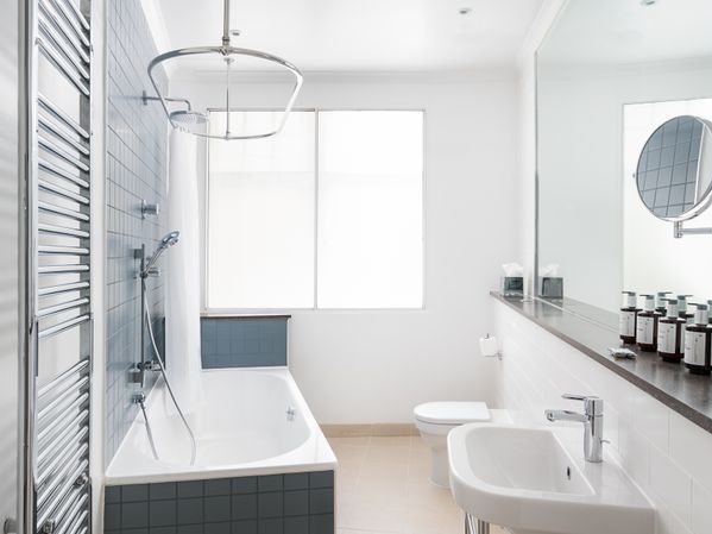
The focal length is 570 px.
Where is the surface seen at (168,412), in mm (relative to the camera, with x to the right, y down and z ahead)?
(-963, 743, 2876)

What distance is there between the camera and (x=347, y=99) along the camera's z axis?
387 centimetres

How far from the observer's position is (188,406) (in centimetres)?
284

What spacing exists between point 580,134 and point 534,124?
81 cm

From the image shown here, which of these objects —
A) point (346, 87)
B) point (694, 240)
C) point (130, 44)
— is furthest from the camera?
point (346, 87)

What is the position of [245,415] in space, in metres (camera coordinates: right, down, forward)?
(-0.67, 0.90, 3.41)

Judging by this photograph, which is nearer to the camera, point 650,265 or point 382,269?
point 650,265

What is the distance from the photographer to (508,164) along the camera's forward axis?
3894 mm

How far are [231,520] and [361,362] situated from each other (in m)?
2.02

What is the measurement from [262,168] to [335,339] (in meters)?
1.28

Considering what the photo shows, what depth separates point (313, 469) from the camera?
6.53 feet

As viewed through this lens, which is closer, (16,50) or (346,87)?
(16,50)

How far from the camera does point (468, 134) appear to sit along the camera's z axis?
390cm

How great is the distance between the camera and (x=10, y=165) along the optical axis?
49.2 inches

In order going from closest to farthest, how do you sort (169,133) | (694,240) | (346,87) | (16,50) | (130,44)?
(16,50), (694,240), (130,44), (169,133), (346,87)

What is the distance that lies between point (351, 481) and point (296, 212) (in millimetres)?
1785

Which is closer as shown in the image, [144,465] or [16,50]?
[16,50]

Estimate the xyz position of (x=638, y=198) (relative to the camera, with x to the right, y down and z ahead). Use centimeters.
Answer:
(101, -25, 204)

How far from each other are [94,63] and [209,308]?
2234 mm

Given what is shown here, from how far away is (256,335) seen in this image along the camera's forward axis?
12.2 ft

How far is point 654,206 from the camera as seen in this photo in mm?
1917

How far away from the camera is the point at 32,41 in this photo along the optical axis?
3.77ft

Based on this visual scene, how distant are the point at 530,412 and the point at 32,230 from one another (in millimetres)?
2278
